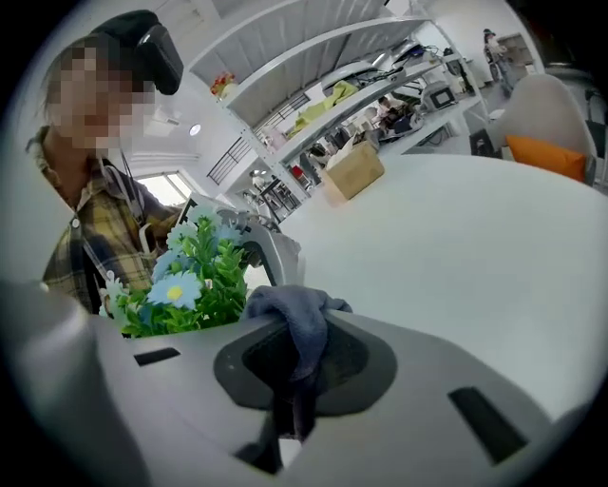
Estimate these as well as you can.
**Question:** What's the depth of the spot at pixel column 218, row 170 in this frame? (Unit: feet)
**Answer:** The spot at pixel column 218, row 170 sits about 19.9 feet away.

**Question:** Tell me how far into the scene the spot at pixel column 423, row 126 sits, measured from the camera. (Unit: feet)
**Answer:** The depth is 2.2 feet.

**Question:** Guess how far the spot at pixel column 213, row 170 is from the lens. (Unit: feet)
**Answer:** 19.5 feet, roughly.

